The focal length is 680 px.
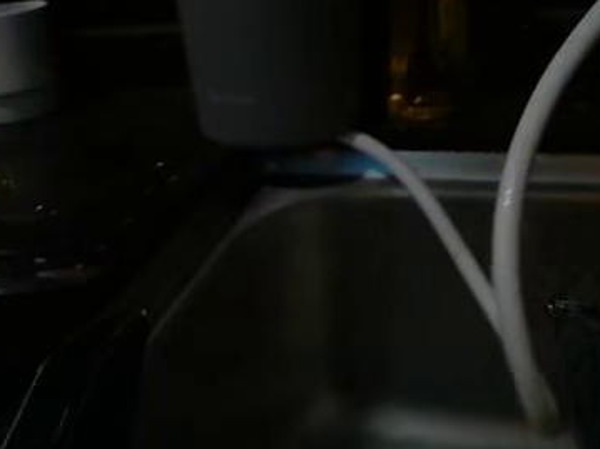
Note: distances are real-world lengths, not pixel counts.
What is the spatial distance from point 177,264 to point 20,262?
76mm

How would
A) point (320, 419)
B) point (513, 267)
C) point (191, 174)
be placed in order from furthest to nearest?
1. point (320, 419)
2. point (191, 174)
3. point (513, 267)

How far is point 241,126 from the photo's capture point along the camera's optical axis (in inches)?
16.19

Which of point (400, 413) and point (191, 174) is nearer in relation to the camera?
point (191, 174)

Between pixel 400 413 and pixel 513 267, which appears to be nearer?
pixel 513 267

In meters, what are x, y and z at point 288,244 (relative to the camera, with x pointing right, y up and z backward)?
(-0.007, -0.012, -0.413)

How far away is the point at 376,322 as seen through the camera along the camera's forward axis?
44.0 centimetres

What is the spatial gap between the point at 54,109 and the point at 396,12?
28.4 centimetres

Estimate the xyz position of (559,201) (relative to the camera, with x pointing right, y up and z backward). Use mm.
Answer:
(151, 14, -395)

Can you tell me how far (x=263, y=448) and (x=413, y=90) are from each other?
9.67 inches

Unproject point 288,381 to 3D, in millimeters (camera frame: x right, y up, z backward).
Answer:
(-8, -100, -433)

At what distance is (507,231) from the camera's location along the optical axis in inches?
10.46

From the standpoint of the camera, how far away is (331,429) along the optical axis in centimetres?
45.8

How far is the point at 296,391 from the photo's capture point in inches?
17.34

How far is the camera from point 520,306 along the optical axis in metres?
0.263

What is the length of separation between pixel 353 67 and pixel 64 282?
22.4 centimetres

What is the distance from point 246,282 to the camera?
0.388m

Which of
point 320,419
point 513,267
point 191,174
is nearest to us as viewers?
point 513,267

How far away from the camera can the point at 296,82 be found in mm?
399

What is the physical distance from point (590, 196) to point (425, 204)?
9.5 centimetres

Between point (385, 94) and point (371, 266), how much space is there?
11.4cm

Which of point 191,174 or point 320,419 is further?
point 320,419

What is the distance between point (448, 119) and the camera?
1.428ft
